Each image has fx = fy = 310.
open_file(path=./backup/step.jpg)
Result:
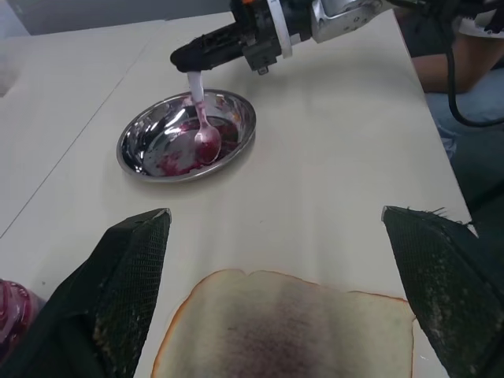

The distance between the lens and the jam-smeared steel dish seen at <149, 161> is thirty-one centimetres.
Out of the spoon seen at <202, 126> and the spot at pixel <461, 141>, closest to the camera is the spoon seen at <202, 126>.
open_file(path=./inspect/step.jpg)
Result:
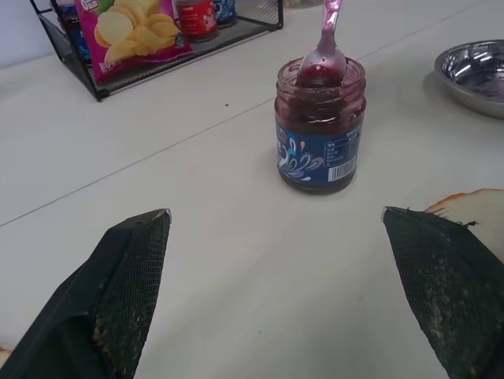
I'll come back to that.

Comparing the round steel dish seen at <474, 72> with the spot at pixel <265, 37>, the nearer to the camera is the round steel dish seen at <474, 72>.
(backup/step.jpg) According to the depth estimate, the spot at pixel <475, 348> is six centimetres from the camera.
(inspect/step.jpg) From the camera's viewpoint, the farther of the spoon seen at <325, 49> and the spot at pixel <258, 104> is the spot at pixel <258, 104>.
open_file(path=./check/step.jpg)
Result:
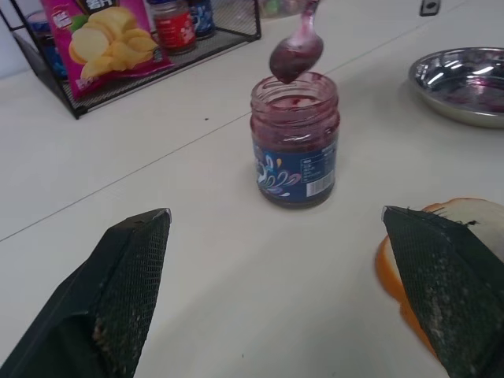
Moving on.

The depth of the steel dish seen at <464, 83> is thirty-one centimetres.
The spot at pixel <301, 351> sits fifteen centimetres from the camera.
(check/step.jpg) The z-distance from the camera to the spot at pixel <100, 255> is seven centimetres.
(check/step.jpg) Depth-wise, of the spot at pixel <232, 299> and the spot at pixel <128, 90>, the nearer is the spot at pixel <232, 299>.
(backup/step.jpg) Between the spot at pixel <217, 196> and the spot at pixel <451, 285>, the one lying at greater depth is the spot at pixel <217, 196>.
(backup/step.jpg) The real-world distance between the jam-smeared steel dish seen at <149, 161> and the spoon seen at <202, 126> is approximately seven centimetres.
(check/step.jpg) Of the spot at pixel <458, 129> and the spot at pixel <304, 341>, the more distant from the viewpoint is the spot at pixel <458, 129>.
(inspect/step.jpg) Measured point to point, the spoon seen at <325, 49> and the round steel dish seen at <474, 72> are twenty-three centimetres apart.
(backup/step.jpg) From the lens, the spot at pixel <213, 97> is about thirty-four centimetres away.
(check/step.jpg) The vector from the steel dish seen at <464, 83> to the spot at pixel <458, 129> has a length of nine centimetres.
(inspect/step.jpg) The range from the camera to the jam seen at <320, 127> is eighteen centimetres.
